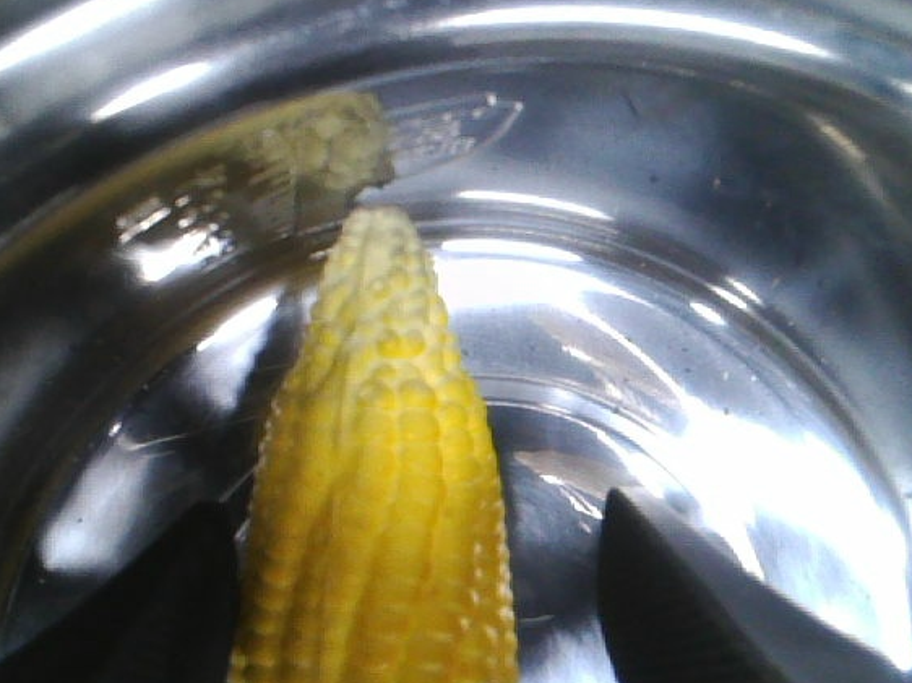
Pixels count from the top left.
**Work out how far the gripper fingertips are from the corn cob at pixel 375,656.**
0.025 m

